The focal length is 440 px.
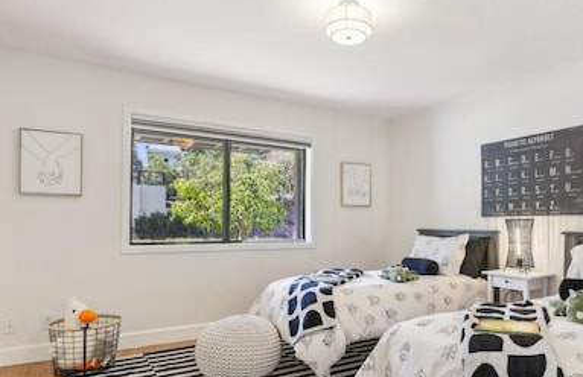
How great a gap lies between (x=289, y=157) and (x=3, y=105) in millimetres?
2455

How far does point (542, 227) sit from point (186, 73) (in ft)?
10.8

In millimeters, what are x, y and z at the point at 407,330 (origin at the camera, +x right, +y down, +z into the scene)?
(592, 728, 2118)

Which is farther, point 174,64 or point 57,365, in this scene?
point 174,64

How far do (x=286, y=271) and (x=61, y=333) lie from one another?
205 cm

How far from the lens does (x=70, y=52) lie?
12.3ft

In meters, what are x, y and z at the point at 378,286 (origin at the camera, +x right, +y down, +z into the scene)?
(0.69, 0.77, 3.32)

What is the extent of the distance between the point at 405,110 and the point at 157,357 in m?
3.49

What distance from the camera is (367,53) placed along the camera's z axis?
341 cm

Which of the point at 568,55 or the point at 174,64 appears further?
the point at 174,64

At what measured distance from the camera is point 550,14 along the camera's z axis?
2633 mm

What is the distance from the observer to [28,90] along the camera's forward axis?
378 cm

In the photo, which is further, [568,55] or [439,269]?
[439,269]

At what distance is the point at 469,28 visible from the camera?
290cm

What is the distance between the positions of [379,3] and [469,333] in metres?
1.95

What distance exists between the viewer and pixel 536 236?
3445mm

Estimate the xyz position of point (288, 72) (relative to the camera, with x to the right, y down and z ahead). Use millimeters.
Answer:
(3, -966, 3879)

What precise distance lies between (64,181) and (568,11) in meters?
3.80

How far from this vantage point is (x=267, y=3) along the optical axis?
278 centimetres

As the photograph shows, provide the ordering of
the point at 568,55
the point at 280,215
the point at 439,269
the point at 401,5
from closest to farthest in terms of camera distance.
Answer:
1. the point at 401,5
2. the point at 568,55
3. the point at 439,269
4. the point at 280,215

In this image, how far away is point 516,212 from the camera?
3.62 m

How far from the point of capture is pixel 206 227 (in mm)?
4425

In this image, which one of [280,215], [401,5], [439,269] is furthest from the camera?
[280,215]
